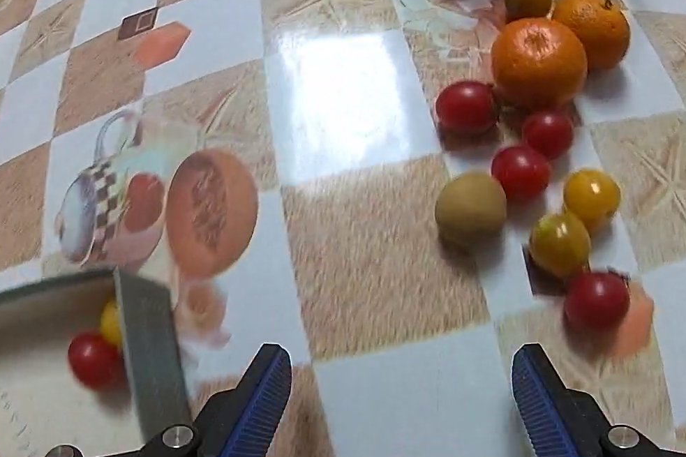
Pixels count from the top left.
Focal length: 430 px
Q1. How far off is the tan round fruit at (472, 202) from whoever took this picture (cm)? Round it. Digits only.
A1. 14

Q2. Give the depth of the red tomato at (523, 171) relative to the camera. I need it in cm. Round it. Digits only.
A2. 14

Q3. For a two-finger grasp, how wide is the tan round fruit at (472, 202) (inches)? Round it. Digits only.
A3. 1

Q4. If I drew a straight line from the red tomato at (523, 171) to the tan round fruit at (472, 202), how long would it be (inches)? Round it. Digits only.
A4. 1

